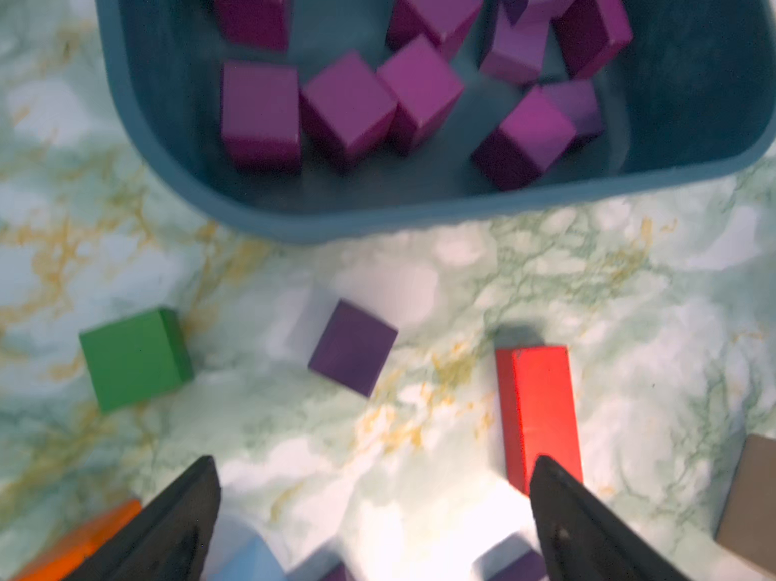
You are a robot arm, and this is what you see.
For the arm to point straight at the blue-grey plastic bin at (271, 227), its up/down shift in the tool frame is 59 mm up.
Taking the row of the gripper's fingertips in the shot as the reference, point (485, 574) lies below it.
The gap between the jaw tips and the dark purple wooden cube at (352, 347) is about 54 mm.
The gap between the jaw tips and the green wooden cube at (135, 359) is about 98 mm.
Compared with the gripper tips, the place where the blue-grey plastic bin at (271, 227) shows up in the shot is higher.
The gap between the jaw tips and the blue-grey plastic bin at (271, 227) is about 70 mm.
